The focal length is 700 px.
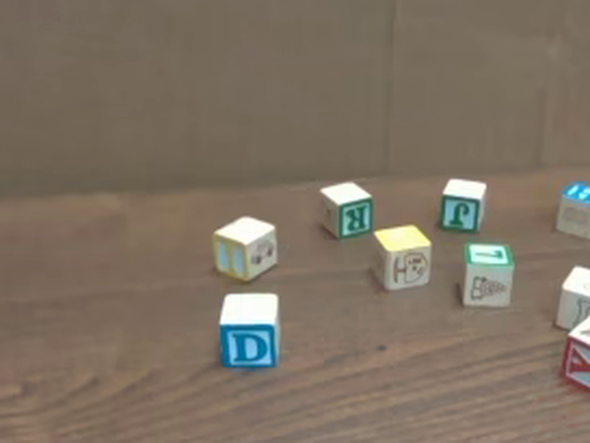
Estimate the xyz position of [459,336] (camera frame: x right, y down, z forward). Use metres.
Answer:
(0.099, 0.069, 0.410)

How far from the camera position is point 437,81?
60.3cm

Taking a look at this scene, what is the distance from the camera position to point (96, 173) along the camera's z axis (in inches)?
24.48

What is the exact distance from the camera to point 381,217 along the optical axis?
1.836ft

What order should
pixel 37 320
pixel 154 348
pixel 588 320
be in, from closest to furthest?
pixel 588 320 < pixel 154 348 < pixel 37 320

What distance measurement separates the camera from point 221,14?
57.1cm

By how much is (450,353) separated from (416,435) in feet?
0.24

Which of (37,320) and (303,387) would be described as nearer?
(303,387)

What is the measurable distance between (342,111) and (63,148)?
0.757 ft

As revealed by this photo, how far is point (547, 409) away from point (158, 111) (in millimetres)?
396

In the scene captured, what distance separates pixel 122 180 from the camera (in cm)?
62.6

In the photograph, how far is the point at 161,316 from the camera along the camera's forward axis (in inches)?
17.53

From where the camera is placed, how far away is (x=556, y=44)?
59.6 centimetres

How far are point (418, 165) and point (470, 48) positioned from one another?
111 mm

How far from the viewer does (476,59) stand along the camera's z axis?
598 millimetres

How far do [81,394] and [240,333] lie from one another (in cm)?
8.8

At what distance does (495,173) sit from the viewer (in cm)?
63.7

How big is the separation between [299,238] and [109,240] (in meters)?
0.14

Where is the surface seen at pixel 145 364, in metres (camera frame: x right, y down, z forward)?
(-0.082, 0.080, 0.403)

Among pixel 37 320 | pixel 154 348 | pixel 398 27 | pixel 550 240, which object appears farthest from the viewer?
pixel 398 27

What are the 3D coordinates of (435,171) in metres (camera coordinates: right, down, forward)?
(0.130, -0.045, 0.640)

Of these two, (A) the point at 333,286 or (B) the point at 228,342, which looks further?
(A) the point at 333,286

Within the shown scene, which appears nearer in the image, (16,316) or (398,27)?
(16,316)
